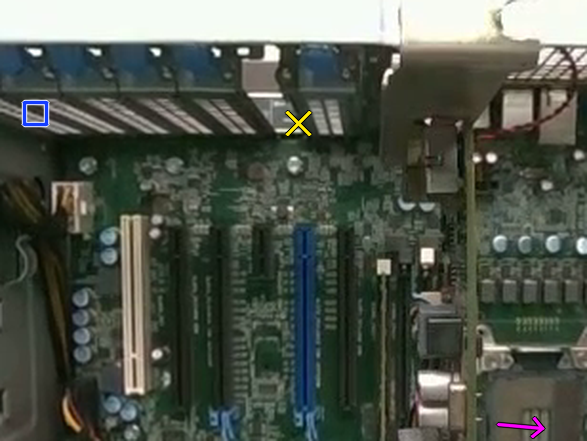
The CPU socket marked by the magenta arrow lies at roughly 0.354 m from the camera.
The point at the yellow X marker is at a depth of 0.337 m.
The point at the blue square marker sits 0.318 m from the camera.
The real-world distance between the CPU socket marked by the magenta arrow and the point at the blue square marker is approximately 0.269 m.
